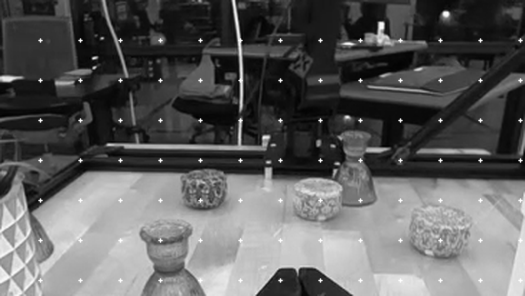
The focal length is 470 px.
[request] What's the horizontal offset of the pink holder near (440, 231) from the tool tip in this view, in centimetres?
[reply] It's 18.8 cm to the right.
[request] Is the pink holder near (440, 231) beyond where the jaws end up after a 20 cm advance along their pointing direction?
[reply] yes
